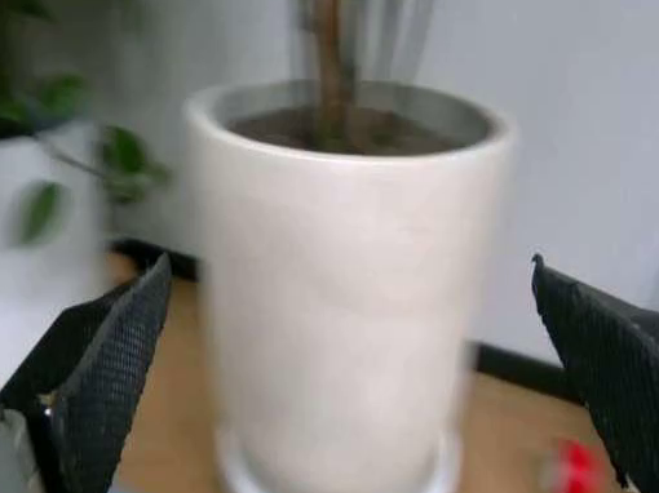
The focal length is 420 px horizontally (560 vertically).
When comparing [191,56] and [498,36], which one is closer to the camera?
[498,36]

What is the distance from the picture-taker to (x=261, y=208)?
1.440ft

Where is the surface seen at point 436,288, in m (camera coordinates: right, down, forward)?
(0.118, 0.036, 0.471)

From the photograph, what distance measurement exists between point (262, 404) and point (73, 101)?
52.3 cm

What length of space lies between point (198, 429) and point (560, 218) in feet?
2.676

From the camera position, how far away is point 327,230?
424mm

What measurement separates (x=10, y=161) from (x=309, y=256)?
632 millimetres

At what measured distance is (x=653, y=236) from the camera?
32.87 inches

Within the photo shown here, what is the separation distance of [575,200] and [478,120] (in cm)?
38.6

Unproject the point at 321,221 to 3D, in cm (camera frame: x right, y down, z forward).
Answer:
(-0.9, -1.9, 42.2)

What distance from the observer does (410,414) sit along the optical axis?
0.527 metres

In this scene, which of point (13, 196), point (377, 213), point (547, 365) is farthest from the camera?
point (547, 365)

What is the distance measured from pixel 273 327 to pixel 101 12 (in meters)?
1.006

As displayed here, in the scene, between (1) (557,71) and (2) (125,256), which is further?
(2) (125,256)

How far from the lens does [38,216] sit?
2.116 ft

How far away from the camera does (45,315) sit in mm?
829

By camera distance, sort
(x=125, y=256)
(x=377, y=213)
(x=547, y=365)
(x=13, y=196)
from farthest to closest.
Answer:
(x=125, y=256), (x=547, y=365), (x=13, y=196), (x=377, y=213)

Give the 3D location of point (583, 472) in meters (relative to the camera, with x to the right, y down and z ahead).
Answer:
(0.434, 0.291, 0.721)

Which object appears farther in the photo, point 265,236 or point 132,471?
point 132,471

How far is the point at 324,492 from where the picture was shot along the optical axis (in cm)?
55.2

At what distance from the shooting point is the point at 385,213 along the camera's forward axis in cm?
42.0

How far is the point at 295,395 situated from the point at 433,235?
21.5 cm

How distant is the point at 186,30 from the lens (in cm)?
103.3
